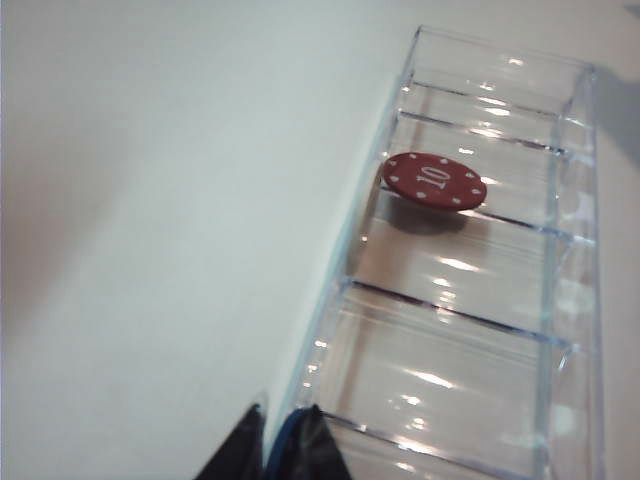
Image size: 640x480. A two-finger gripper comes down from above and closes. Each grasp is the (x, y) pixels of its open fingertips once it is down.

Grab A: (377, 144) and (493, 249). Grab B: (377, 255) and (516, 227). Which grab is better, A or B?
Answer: A

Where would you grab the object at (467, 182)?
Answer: [[350, 167], [508, 220]]

